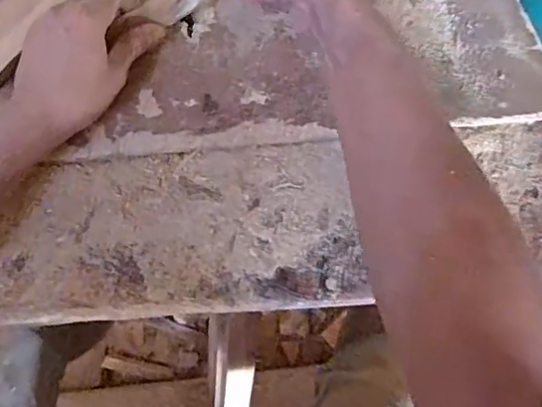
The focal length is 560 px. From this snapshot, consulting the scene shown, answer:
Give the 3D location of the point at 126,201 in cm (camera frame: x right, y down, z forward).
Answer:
(-11.1, -0.3, 42.0)

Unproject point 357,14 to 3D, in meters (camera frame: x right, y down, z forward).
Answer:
(0.059, -0.133, 0.382)

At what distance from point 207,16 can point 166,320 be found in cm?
79.7

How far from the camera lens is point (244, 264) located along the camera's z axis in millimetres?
421

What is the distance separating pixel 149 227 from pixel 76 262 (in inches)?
2.32

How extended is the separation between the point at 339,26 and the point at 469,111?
14.6 cm

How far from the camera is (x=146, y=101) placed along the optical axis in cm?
43.7

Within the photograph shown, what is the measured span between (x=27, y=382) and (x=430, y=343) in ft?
1.46

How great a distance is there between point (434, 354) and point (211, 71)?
25.9 cm

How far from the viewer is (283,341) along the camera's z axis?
1.14 meters

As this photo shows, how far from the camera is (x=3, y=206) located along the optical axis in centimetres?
39.4

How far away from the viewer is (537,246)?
1.500 ft

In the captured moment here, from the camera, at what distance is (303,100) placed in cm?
45.5

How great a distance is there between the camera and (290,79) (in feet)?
1.51

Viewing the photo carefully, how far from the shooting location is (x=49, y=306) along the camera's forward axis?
39.2 centimetres

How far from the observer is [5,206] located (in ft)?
1.29

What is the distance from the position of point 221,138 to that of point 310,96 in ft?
0.27

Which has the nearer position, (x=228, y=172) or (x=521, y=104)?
(x=228, y=172)

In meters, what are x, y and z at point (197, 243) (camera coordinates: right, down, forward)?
(-0.057, 0.027, 0.420)
